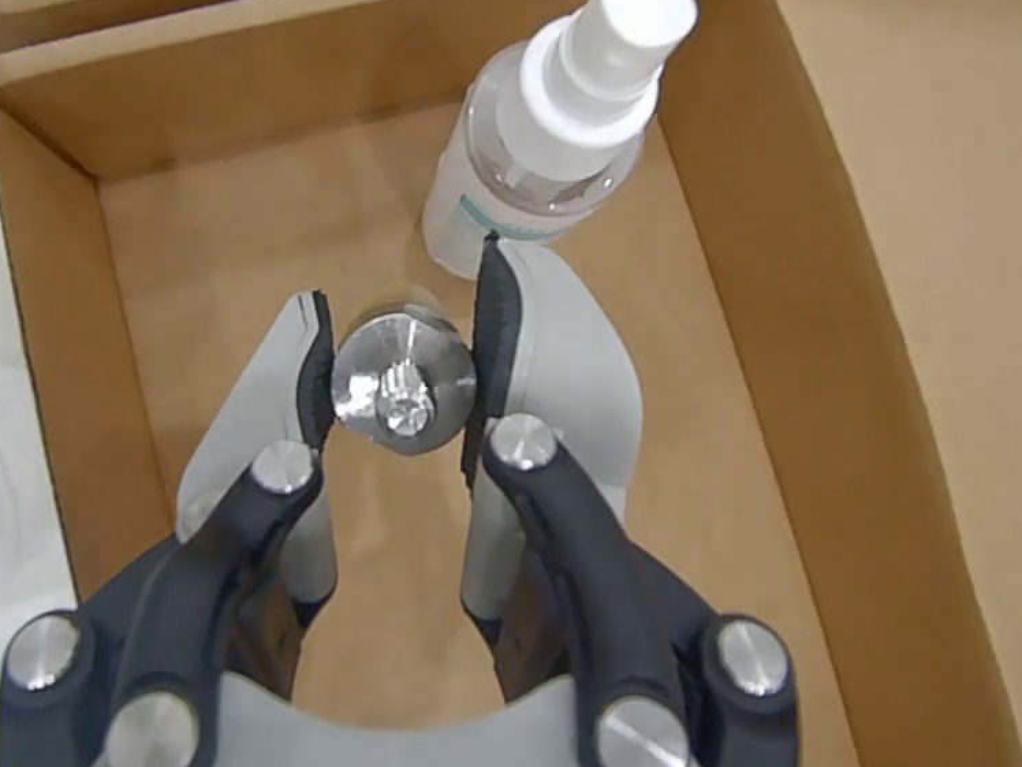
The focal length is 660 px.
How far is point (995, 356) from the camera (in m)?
0.189
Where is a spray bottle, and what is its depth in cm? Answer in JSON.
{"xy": [552, 146], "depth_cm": 12.2}
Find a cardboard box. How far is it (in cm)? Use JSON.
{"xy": [942, 367], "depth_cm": 17.6}
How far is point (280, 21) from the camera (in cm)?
17.0
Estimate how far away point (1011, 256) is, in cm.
20.8
